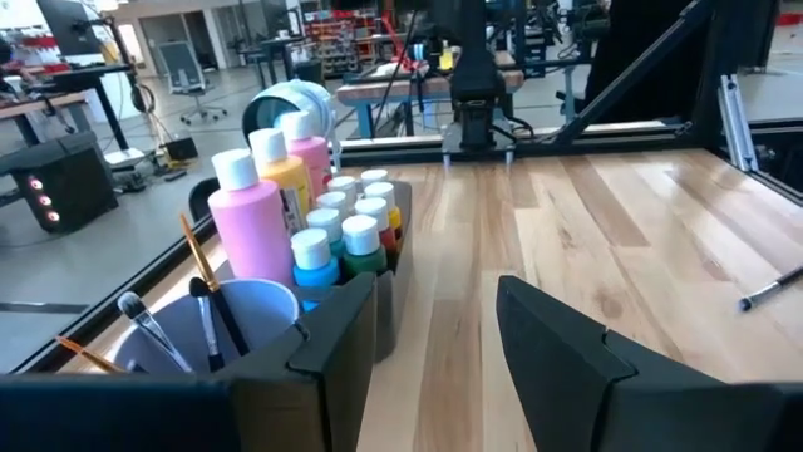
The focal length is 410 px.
The cup located at (x=264, y=303) to the right of the gripper? Return a boolean. Answer: false
To open up space between the gripper and the brush handle located at (x=218, y=300), which way should the gripper move sideways? Answer: right
